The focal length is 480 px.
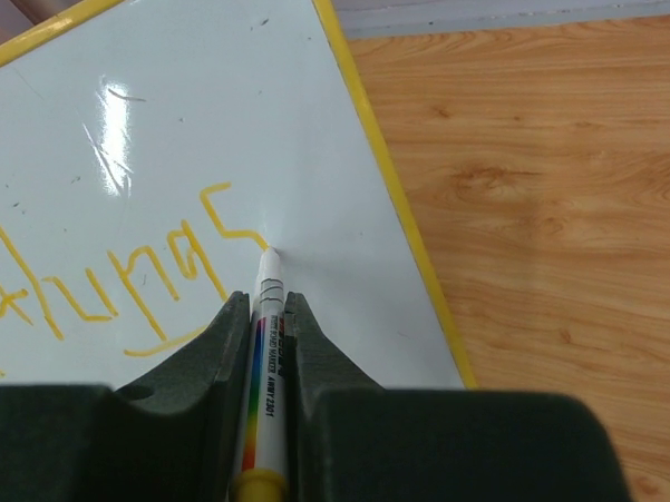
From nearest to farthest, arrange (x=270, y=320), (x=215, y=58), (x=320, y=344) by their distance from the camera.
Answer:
(x=320, y=344), (x=270, y=320), (x=215, y=58)

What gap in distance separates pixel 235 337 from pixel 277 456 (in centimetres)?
3.3

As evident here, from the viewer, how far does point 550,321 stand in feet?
1.012

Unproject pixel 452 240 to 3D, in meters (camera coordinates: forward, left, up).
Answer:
(0.347, -0.081, 0.007)

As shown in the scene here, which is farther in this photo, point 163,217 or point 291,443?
point 163,217

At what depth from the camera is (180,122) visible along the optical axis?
0.170 m

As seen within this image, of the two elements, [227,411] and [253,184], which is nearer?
[227,411]

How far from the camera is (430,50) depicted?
1.395 feet

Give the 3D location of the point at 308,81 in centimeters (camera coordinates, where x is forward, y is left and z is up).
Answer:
(17.0, 1.0, 6.0)

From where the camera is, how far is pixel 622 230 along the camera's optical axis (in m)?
0.320

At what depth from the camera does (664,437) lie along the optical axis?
27.1 centimetres

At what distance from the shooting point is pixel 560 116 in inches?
14.39

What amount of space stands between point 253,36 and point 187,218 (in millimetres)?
72

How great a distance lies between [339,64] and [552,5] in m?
0.328

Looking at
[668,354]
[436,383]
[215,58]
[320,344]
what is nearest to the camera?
[320,344]

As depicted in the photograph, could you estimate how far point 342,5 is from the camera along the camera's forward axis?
45.1 centimetres

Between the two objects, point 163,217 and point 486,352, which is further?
point 486,352

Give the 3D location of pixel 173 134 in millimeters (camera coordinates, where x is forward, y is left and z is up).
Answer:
(171, 60, 43)

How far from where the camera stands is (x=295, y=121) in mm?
174

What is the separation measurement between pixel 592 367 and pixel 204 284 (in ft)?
0.757

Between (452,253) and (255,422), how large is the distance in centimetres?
27.5

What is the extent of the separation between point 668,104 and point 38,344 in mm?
414

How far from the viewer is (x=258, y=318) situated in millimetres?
128
